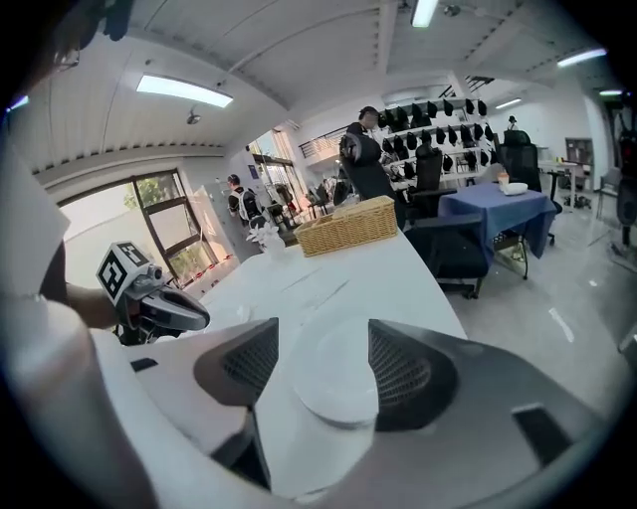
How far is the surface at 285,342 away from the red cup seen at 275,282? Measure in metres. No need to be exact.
Red cup not visible.
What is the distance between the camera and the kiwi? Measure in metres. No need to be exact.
Kiwi not visible.
